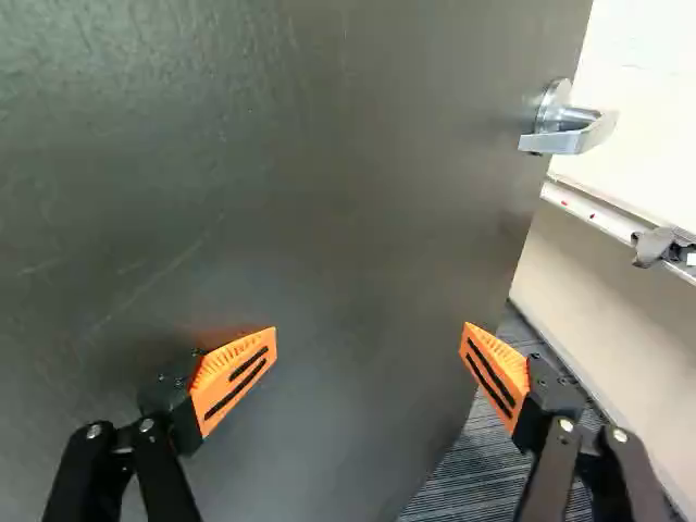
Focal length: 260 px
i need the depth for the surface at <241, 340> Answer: Approximately 155 millimeters.
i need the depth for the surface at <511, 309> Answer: Approximately 1378 millimeters.
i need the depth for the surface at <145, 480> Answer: Approximately 84 millimeters.
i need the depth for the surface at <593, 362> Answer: Approximately 993 millimeters.
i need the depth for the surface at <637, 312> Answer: Approximately 822 millimeters.
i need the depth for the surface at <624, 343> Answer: Approximately 871 millimeters.
